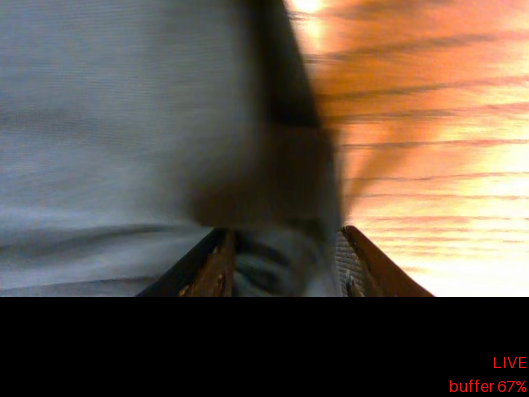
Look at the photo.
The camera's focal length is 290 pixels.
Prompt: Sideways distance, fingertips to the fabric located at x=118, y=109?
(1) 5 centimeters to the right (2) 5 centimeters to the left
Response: (2)

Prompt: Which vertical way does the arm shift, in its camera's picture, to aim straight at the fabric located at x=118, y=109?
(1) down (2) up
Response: (2)

